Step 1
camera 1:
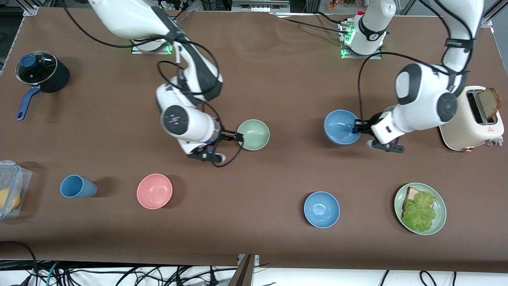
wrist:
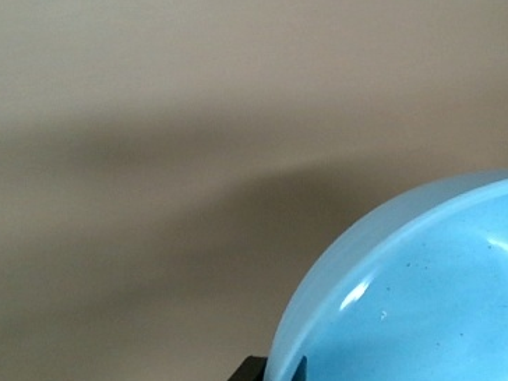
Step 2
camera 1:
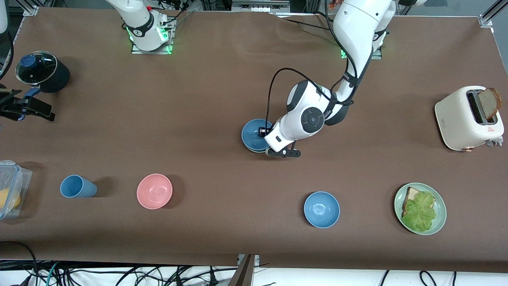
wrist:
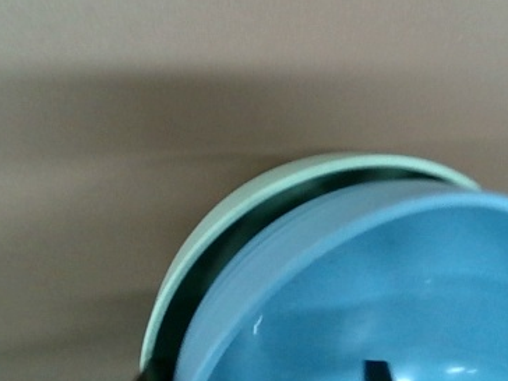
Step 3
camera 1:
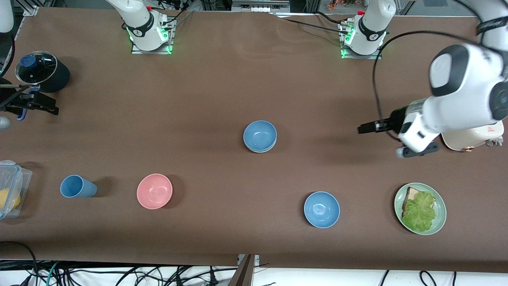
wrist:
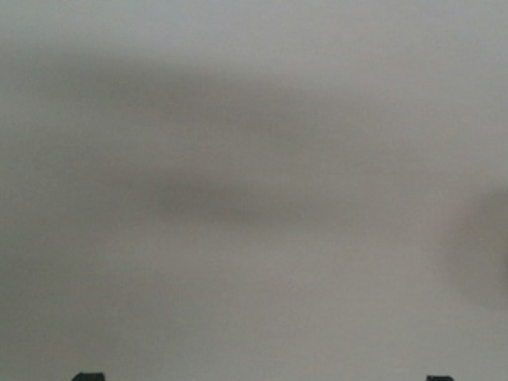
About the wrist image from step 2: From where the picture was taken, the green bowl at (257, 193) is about 19.0 cm away.
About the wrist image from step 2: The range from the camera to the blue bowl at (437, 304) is 20.4 cm.
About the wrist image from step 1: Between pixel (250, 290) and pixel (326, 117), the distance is 10.6 cm.
